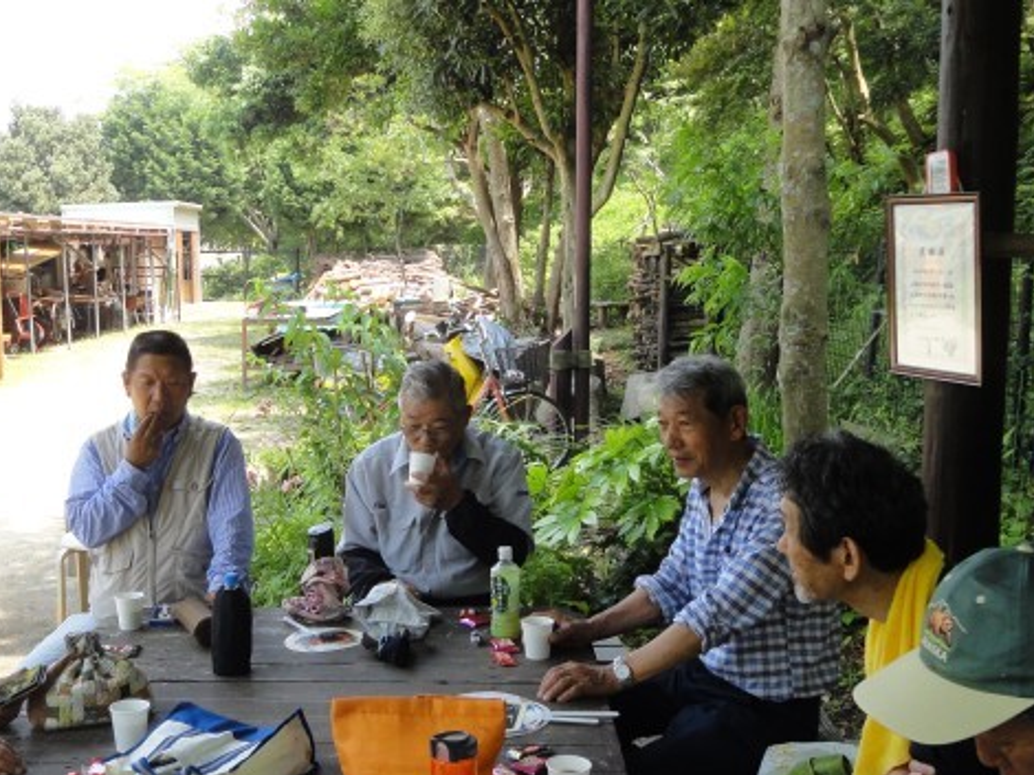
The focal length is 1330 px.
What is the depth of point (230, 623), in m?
3.516
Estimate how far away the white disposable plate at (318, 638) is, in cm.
393.8
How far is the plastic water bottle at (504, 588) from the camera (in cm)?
381.4
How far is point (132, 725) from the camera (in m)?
2.965
